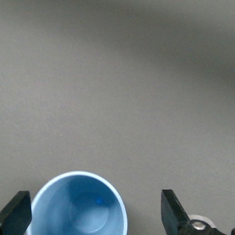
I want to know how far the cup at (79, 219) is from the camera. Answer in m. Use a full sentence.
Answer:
The cup at (79, 219) has a depth from the camera of 0.261 m.
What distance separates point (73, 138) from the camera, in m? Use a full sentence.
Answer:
Point (73, 138) appears at a camera distance of 0.300 m.
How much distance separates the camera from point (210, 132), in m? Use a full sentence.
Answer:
The camera is separated from point (210, 132) by 0.309 m.
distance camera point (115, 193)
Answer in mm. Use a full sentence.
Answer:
Point (115, 193) sits 202 mm from the camera.
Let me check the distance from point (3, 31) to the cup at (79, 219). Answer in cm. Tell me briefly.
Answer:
Straight-line distance, point (3, 31) to the cup at (79, 219): 30.7 cm.
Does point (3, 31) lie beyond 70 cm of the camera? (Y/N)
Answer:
N
